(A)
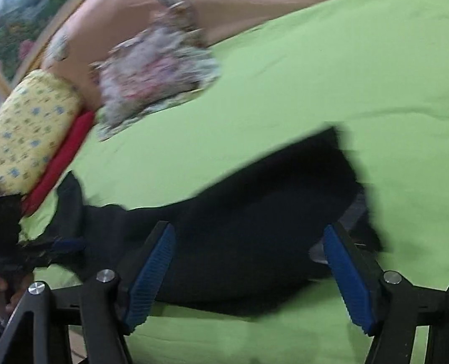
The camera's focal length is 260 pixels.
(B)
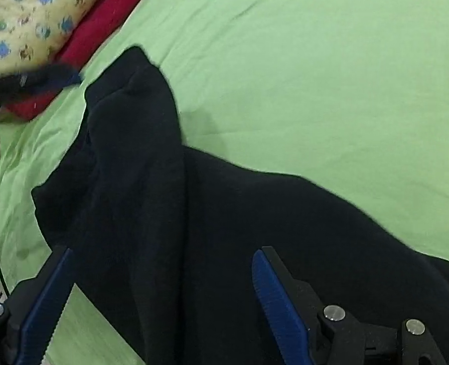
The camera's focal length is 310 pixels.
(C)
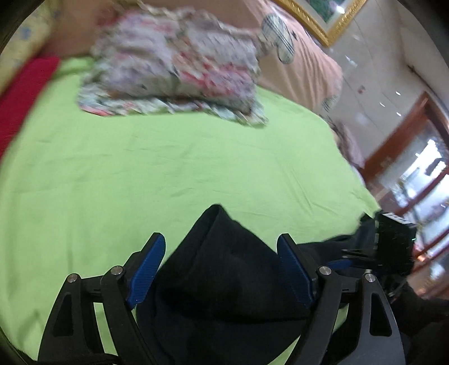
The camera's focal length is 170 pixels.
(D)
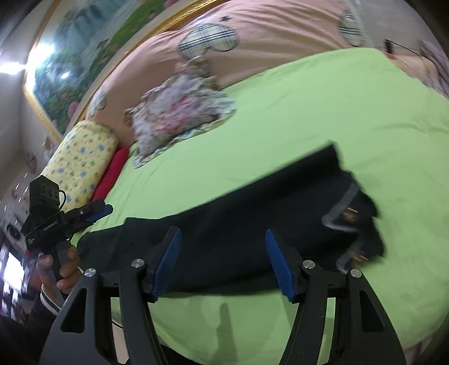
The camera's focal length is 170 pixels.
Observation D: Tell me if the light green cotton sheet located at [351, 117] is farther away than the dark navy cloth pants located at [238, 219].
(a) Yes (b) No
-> a
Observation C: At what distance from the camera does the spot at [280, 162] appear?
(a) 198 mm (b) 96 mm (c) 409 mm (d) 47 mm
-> c
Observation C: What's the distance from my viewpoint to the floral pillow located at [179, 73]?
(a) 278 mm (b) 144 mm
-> a
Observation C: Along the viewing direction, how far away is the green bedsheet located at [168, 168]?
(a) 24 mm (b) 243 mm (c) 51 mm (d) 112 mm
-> b
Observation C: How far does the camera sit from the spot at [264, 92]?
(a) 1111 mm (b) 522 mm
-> b
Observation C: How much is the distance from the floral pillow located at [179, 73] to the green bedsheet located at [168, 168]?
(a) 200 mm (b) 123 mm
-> a
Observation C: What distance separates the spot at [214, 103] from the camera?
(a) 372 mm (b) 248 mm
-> a
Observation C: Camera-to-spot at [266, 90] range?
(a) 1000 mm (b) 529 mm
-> b
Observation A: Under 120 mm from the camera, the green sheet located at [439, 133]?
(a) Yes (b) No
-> b
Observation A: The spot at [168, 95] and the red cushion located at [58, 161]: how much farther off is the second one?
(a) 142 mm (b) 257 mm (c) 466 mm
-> a
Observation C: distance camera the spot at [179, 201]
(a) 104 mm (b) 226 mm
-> b
